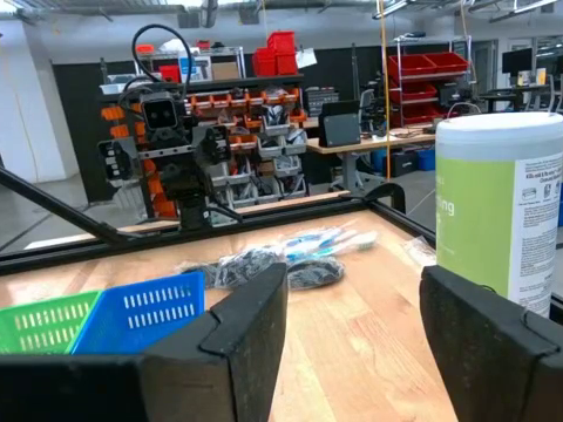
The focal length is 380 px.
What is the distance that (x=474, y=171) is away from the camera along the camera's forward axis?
0.298 meters

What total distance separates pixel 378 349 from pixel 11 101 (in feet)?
16.478

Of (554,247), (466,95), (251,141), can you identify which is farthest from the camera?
(466,95)

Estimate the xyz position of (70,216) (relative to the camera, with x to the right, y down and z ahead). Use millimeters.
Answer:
(-362, 9, 692)

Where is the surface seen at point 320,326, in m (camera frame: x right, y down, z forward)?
(0.044, 0.127, 0.417)

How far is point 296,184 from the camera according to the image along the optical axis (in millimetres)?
2398

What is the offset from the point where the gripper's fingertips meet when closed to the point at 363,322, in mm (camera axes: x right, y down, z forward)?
(70, 103, 304)

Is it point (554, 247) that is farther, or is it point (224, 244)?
point (224, 244)

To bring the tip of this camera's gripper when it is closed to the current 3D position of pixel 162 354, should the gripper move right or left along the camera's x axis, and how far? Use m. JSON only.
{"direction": "left", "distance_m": 0.038}

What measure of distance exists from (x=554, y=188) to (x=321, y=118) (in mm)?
2059

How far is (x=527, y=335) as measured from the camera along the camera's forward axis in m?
0.061

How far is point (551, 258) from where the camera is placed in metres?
0.317

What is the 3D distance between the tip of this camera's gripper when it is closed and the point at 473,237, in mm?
257

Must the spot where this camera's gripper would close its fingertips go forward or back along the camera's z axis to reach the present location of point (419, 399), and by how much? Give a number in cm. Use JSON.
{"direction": "forward", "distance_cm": 19.3}

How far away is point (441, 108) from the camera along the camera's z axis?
3.676 metres

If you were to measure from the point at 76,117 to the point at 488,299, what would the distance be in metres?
4.263

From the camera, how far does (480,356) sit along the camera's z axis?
0.071 metres

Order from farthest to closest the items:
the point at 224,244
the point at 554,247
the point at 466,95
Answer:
1. the point at 466,95
2. the point at 224,244
3. the point at 554,247

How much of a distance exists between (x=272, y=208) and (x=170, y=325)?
0.403 metres

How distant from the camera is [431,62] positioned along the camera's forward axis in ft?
12.127

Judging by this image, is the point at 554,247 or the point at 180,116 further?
the point at 180,116

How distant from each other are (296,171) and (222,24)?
3027 millimetres

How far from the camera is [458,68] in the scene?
3.694 m

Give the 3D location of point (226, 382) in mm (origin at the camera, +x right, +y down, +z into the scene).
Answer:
(-8, 26, 58)

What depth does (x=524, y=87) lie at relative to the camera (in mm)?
3651

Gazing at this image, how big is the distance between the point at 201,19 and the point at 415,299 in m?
4.849

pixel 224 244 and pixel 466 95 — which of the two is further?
pixel 466 95
